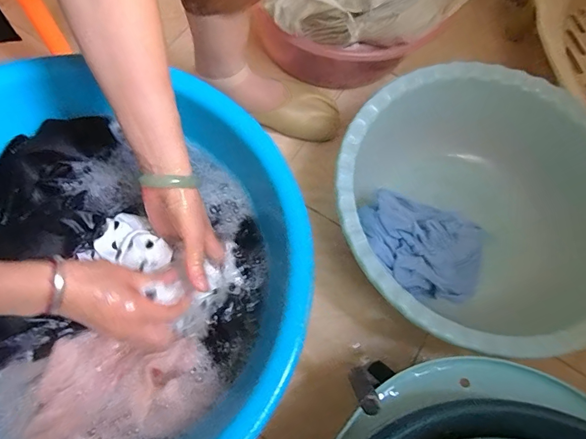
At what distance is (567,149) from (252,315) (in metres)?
0.47

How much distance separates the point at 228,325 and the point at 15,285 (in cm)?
21.8

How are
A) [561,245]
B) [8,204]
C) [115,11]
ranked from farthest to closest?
[561,245] → [8,204] → [115,11]

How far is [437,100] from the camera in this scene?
62.5 cm

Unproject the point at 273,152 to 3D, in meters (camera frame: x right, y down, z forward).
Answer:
(-0.023, -0.073, 0.440)

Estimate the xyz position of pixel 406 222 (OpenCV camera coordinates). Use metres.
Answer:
(0.140, 0.005, 0.515)

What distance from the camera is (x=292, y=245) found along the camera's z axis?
410mm

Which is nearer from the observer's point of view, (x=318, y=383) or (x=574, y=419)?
(x=574, y=419)

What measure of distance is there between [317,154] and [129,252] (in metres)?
0.33

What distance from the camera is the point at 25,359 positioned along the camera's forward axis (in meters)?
0.41

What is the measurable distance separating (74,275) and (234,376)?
199 mm

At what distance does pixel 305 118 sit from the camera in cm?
63.1

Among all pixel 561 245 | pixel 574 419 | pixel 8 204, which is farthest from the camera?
pixel 561 245

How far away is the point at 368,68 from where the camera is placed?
0.61 m

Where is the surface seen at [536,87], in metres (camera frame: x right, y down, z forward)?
(0.323, -0.175, 0.565)

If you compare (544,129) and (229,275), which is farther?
(544,129)

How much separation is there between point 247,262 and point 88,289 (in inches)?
7.14

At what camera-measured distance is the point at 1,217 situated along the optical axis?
45.3cm

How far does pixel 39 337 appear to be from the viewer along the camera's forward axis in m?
0.41

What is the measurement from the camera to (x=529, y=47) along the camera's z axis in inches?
28.90

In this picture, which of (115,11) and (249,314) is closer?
(115,11)

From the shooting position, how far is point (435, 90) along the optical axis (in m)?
0.62

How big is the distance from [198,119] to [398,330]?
379 millimetres
